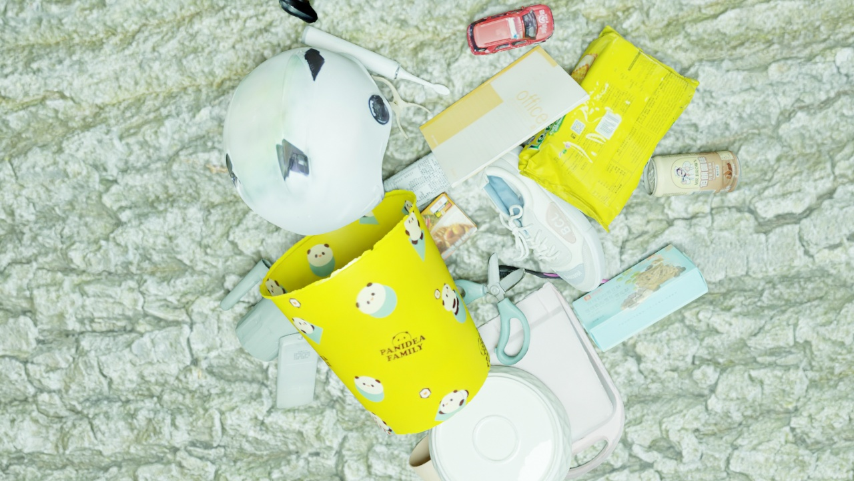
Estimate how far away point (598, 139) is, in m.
0.785
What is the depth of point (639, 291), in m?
0.856
